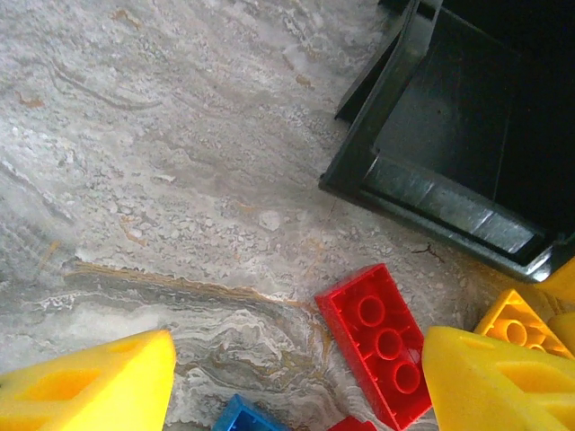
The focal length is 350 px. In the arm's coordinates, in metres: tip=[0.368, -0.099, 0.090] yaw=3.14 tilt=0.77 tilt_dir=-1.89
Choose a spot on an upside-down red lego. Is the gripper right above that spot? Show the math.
Upside-down red lego: at (382, 345)
Where the gripper would land: (251, 335)
Error right in the picture ≈ 0.057 m
Error up in the picture ≈ -0.004 m
Picture right, in the arm's axes = (cos(yaw), sin(yaw)) = (cos(3.14), sin(3.14)) = (-1.000, 0.002)
Picture up, in the arm's axes = (-sin(yaw), cos(yaw)) = (-0.002, -1.000)
Move = error right × picture right + error up × picture up = 0.057 × (-1.000, 0.002) + (-0.004) × (-0.002, -1.000) = (-0.057, 0.004) m
New position = tip + move = (0.368, -0.099) + (-0.057, 0.004) = (0.311, -0.095) m
Length of the move = √((-0.057)² + 0.004²) = 0.057 m
Lined up (within 0.02 m)? 0.057 ≥ 0.02, so no
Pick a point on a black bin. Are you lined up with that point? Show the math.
Black bin: at (458, 153)
Where the gripper would land: (251, 335)
Error right in the picture ≈ 0.123 m
Error up in the picture ≈ 0.103 m
Picture right, in the arm's axes = (cos(yaw), sin(yaw)) = (cos(3.14), sin(3.14)) = (-1.000, 0.002)
Picture up, in the arm's axes = (-sin(yaw), cos(yaw)) = (-0.002, -1.000)
Move = error right × picture right + error up × picture up = 0.123 × (-1.000, 0.002) + 0.103 × (-0.002, -1.000) = (-0.123, -0.103) m
New position = tip + move = (0.368, -0.099) + (-0.123, -0.103) = (0.245, -0.202) m
Length of the move = √((-0.123)² + (-0.103)²) = 0.160 m
Lined up (within 0.02 m)? 0.160 ≥ 0.02, so no
